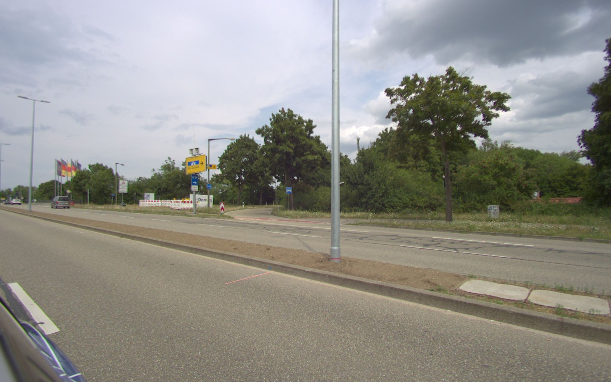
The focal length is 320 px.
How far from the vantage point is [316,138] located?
36666 mm

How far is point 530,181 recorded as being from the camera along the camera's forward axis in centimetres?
2244

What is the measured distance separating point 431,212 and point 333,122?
2180 cm

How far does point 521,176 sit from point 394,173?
368 inches

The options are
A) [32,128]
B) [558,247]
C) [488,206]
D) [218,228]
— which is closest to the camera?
[558,247]

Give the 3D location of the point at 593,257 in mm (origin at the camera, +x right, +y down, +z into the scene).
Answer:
(7325, 1633, 7937)

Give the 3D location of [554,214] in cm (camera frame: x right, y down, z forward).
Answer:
(1545, 146, 1934)

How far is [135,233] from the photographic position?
1137cm

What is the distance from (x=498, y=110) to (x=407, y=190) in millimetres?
11519

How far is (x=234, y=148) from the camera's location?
6393cm

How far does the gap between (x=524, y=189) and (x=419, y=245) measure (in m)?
17.9

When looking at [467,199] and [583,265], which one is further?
[467,199]

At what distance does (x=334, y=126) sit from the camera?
19.7ft

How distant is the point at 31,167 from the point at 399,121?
32.5 m

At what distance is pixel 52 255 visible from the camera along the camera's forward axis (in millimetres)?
8069

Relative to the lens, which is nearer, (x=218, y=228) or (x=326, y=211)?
(x=218, y=228)

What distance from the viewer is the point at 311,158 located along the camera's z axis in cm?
3309

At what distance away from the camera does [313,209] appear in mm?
37025

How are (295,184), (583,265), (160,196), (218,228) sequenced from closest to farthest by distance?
(583,265), (218,228), (295,184), (160,196)

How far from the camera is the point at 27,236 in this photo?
1227cm

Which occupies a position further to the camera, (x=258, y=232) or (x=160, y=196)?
(x=160, y=196)

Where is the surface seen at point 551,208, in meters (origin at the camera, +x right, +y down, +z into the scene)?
(15.59, 1.10, 19.72)

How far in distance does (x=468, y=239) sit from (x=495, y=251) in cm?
330
